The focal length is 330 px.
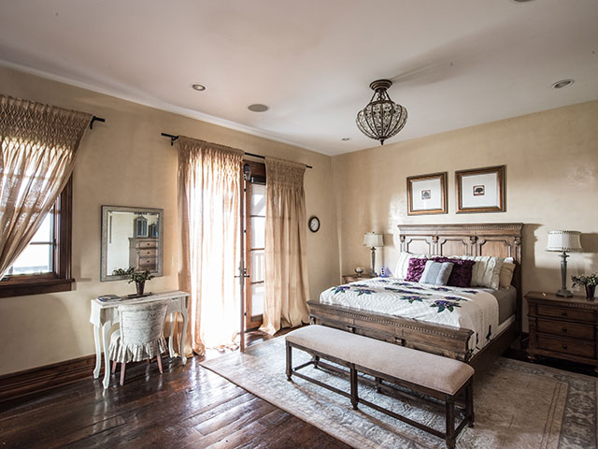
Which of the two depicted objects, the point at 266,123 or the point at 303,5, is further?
the point at 266,123

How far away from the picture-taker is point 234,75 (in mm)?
3018

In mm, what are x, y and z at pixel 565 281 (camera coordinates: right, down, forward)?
(2947, 625, 3600)

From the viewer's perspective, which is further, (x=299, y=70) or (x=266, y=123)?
(x=266, y=123)

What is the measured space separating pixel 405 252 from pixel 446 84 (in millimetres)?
2543

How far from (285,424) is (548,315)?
2.96m

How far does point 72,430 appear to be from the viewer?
2.32 m

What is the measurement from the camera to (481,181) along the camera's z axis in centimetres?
439

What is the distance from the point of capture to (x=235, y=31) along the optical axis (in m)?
2.35

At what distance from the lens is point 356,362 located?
101 inches

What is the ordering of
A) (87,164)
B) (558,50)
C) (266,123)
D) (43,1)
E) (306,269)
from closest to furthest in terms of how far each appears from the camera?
1. (43,1)
2. (558,50)
3. (87,164)
4. (266,123)
5. (306,269)

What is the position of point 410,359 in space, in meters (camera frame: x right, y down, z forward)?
(0.82, 0.99, 2.40)

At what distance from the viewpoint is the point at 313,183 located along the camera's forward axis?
5.70 meters

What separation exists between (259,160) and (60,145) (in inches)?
96.0

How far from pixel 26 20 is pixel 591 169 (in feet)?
17.6

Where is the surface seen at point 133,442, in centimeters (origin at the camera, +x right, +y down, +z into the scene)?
(-111, 146, 218)

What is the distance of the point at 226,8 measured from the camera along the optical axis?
2.11m

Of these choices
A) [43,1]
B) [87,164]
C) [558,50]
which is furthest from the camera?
[87,164]

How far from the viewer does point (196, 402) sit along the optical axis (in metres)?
2.70

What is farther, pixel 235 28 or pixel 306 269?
pixel 306 269

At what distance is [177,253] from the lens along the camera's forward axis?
3738 mm

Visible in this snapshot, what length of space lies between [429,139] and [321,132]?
1.63 m

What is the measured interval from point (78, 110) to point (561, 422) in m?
4.80
